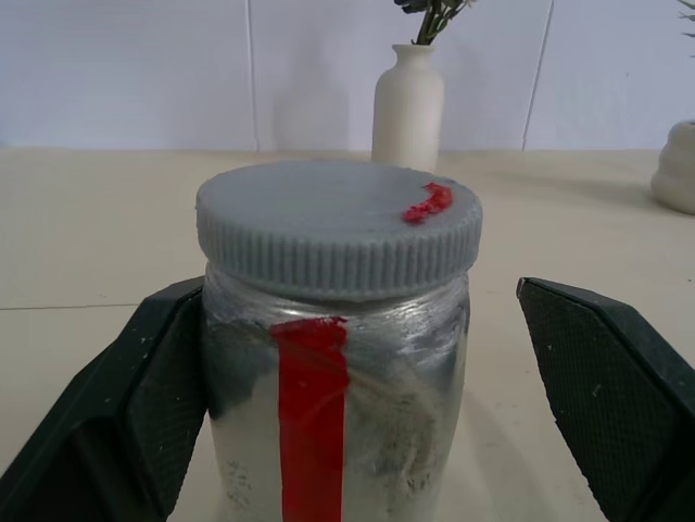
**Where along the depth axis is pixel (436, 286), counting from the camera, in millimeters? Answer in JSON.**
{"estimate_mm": 62}

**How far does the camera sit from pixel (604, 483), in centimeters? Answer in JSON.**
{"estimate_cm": 6.8}

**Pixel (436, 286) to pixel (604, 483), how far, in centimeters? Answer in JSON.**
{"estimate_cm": 4.3}

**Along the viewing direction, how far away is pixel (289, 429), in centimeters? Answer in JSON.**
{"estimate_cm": 6.6}

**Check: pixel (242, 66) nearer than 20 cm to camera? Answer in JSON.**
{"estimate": false}

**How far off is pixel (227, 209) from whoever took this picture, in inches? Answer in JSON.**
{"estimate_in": 2.5}

